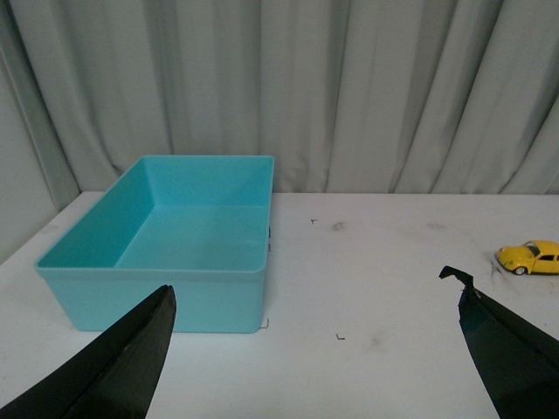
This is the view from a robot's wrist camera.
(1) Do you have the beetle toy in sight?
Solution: Yes.
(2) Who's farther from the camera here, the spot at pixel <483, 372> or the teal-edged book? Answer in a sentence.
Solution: I can't answer that: there isn't a teal-edged book in the photo.
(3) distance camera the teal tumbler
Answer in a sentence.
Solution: No teal tumbler in view, so I can't say.
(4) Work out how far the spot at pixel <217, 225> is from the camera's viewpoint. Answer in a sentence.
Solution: I'd say 0.611 m.
